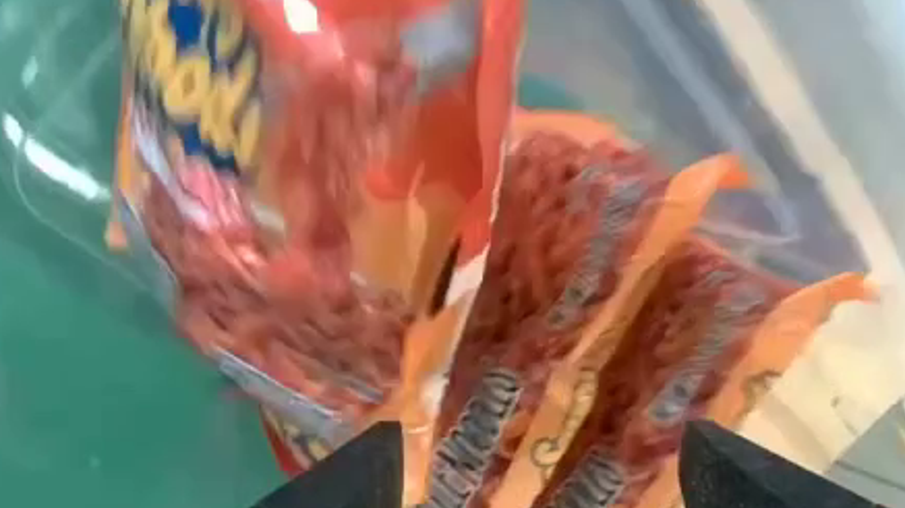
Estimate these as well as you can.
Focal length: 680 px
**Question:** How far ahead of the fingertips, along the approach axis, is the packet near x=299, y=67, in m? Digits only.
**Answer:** 0.036

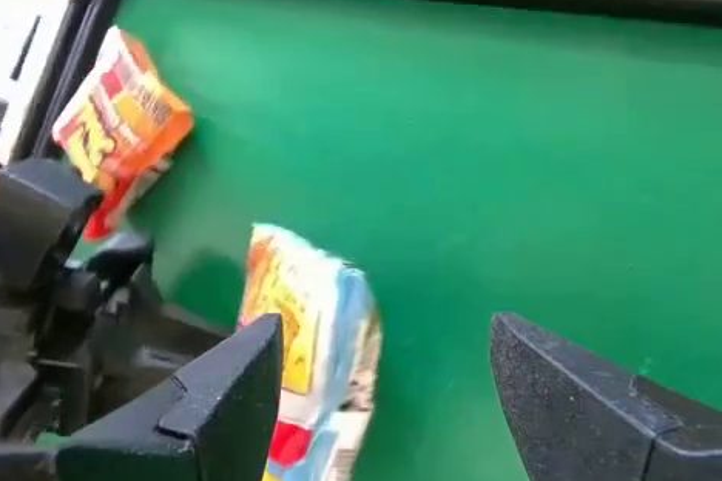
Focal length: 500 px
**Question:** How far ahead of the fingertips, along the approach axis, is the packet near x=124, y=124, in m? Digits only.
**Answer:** 0.248

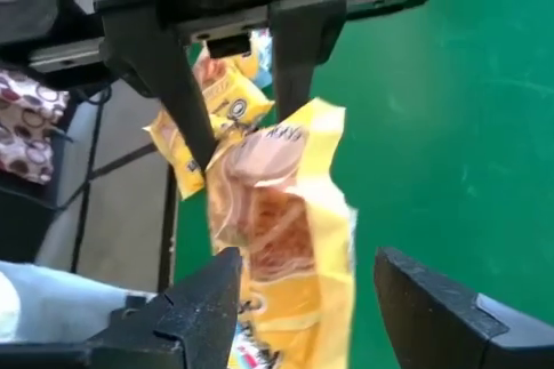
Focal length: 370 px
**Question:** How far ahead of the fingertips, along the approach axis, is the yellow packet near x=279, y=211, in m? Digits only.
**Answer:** 0.017

